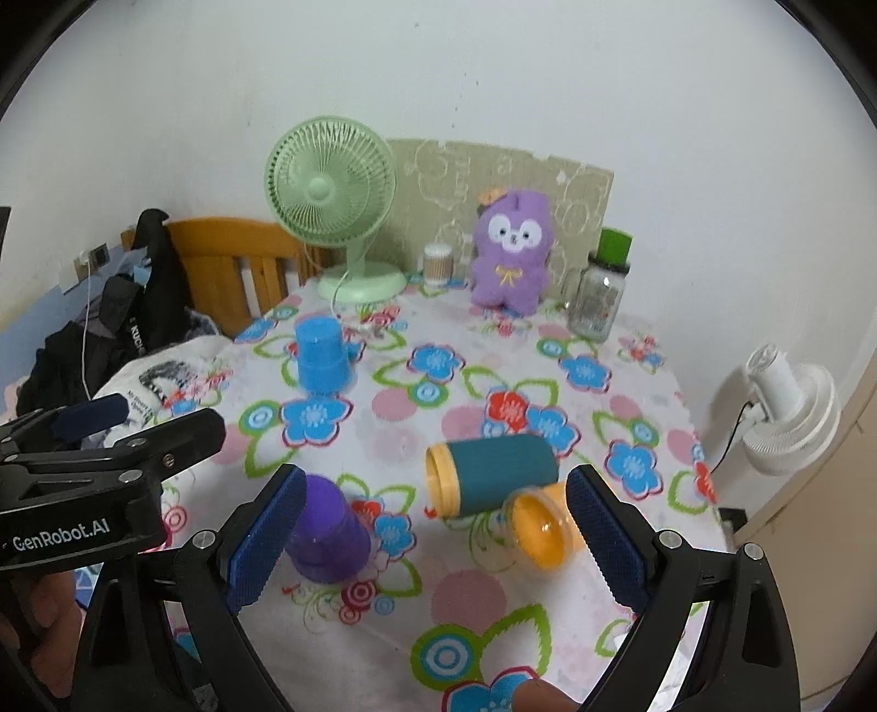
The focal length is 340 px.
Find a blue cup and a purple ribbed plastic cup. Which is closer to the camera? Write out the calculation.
Blue cup: pixel (324, 362), depth ~ 36.4 cm
Purple ribbed plastic cup: pixel (330, 545), depth ~ 18.9 cm
Depths: 18.9 < 36.4
Closer to the camera: purple ribbed plastic cup
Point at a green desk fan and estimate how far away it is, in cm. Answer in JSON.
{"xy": [330, 174], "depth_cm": 40.3}
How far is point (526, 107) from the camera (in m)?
0.441
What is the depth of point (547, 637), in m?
0.193
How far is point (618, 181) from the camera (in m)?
0.475
